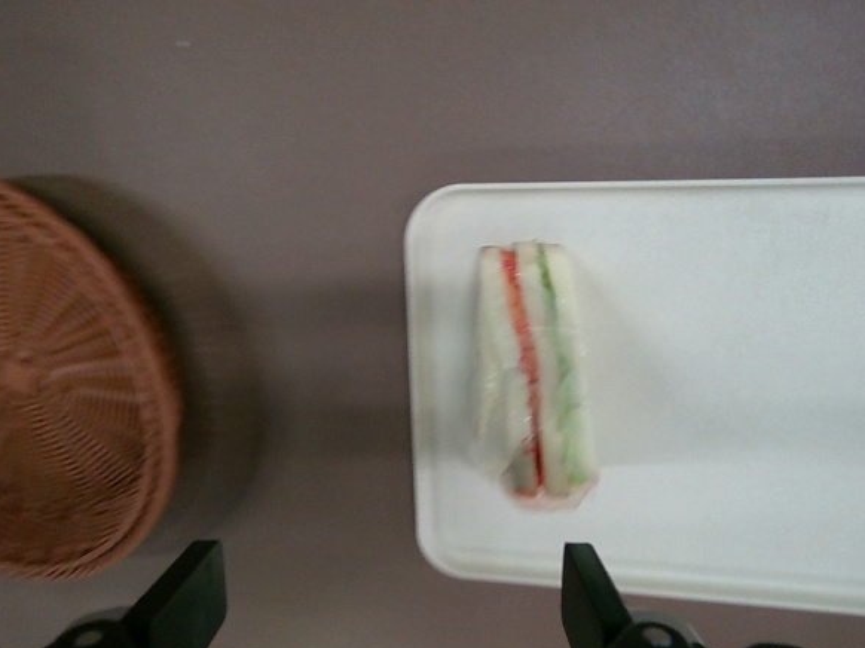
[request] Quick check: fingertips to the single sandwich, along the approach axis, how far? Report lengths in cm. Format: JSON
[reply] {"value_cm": 13.5}
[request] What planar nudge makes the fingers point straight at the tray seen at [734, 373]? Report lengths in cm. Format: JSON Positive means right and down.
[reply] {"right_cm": 18.9, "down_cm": -1.7}
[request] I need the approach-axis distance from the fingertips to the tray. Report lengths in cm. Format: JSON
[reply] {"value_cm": 18.3}
